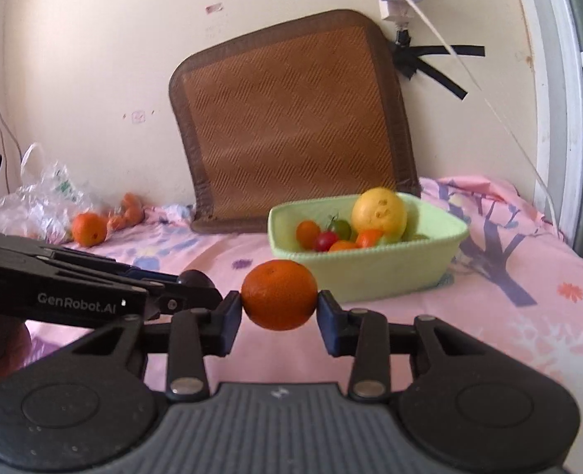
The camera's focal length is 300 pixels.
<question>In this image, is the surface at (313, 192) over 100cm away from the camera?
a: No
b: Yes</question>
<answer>a: No</answer>
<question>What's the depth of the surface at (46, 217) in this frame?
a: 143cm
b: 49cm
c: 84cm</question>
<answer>b: 49cm</answer>
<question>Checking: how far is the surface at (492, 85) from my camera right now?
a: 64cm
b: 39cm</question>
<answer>b: 39cm</answer>
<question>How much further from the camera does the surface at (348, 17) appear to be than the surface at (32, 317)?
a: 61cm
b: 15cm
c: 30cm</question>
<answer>c: 30cm</answer>
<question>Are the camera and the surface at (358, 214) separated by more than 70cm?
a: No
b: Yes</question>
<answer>a: No</answer>
